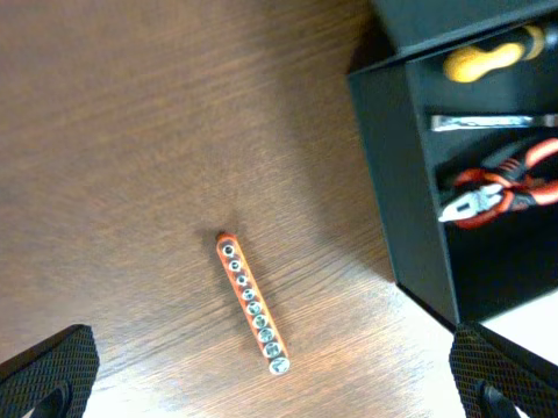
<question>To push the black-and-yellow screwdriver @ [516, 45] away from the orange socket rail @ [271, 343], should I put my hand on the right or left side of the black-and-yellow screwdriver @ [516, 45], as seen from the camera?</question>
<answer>Left</answer>
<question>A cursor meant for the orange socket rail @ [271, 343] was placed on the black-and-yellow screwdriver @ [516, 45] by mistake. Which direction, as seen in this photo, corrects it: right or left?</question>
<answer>Left</answer>
